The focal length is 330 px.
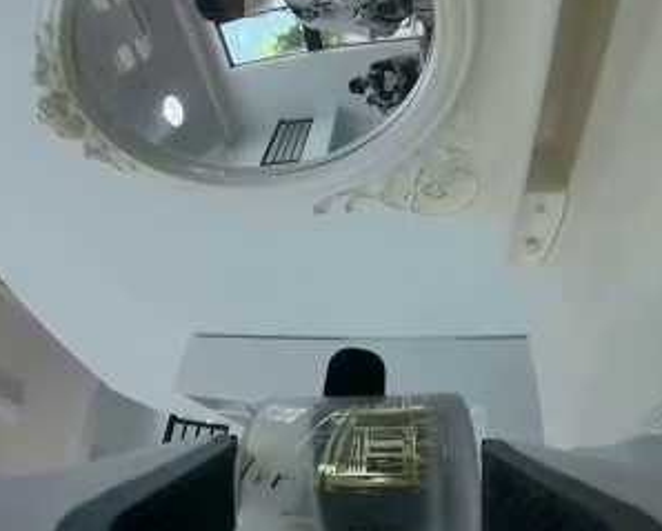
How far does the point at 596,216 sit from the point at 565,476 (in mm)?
412

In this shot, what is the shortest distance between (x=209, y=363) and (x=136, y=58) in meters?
1.13

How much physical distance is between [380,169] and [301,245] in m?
0.31

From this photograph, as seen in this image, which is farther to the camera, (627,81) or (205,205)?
(205,205)

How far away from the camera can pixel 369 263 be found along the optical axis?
0.83m

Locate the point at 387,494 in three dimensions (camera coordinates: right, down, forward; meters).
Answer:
(0.016, 0.067, 0.086)

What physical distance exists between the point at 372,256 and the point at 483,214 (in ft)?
0.95

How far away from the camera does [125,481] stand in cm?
6.7

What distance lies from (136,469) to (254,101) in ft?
1.81

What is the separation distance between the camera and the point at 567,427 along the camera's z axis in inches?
15.64

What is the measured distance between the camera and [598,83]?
30.1 cm

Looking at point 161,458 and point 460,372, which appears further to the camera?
point 460,372

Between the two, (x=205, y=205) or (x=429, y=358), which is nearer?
(x=205, y=205)

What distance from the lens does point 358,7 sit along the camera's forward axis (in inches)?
14.98

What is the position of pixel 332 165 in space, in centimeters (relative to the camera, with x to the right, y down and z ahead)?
(0.1, -17.8, 58.3)

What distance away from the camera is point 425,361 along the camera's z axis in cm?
113.7

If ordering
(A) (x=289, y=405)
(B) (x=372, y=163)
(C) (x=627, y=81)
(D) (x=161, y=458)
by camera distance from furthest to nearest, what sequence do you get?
(B) (x=372, y=163), (C) (x=627, y=81), (A) (x=289, y=405), (D) (x=161, y=458)

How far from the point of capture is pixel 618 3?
22.8 centimetres

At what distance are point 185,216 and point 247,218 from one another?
157mm

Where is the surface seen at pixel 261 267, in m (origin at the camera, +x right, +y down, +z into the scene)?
(-0.189, 0.006, 0.895)

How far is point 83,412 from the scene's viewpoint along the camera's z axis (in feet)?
12.58

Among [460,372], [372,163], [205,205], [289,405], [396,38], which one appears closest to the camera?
[289,405]

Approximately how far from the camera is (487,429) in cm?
96.6
